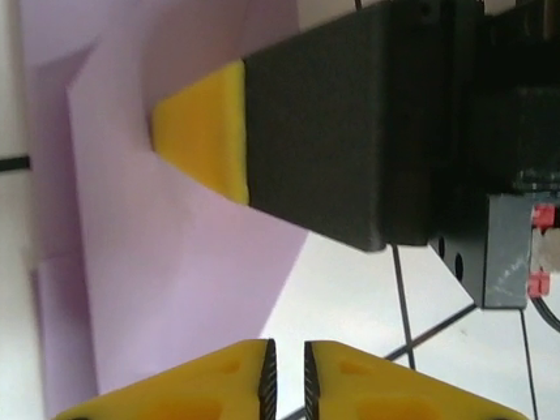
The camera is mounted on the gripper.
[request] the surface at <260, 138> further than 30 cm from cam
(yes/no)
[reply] No
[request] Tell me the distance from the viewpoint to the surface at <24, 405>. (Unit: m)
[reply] About 0.130 m
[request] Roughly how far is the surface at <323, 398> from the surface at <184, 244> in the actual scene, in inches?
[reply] About 3.7 in
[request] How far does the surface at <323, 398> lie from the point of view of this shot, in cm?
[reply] About 7.2 cm
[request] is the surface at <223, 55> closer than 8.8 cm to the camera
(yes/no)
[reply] No
